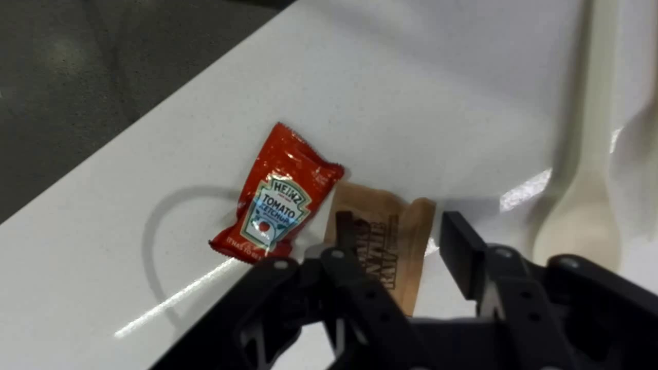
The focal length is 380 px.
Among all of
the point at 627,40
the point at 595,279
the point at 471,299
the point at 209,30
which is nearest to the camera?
the point at 595,279

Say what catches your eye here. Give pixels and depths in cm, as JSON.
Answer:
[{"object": "red ketchup packet", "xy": [280, 200], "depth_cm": 18.3}, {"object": "pale spoon", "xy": [581, 221], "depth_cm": 17.5}, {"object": "brown sachet", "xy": [411, 241], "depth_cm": 18.2}]

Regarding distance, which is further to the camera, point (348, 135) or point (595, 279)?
point (348, 135)

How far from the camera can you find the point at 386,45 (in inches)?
6.73

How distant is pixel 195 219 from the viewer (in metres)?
0.198

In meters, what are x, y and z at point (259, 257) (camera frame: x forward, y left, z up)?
(0.187, 0.035, -0.035)

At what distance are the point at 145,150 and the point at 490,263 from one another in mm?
169

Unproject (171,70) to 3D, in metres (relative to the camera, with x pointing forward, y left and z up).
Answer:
(1.097, 0.461, 0.339)

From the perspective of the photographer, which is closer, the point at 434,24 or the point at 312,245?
the point at 434,24

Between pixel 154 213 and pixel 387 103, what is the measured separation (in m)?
0.133

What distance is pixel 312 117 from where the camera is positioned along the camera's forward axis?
0.181m

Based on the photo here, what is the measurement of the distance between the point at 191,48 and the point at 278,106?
1031mm

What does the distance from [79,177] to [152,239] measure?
0.164 ft

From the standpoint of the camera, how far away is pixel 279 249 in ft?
0.614

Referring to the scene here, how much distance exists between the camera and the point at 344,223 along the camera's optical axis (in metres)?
0.152

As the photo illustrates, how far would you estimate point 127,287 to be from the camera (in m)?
0.211

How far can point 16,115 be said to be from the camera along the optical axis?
1174mm

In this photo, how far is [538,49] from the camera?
16.4cm
